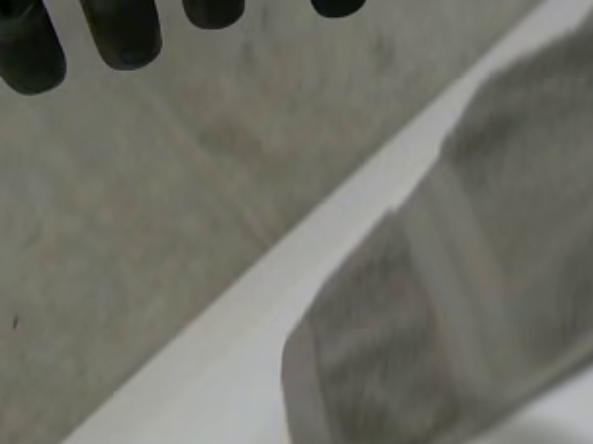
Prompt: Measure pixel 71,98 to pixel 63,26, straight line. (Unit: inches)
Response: ~2.3 in

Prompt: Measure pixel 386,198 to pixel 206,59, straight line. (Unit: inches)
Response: ~8.6 in

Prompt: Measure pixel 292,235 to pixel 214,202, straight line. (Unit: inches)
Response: ~3.0 in

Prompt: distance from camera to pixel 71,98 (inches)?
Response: It's roughly 26.5 in from the lens.

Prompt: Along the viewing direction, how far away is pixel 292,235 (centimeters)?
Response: Roughly 71.9 cm from the viewpoint.

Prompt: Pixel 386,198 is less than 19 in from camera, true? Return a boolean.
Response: False

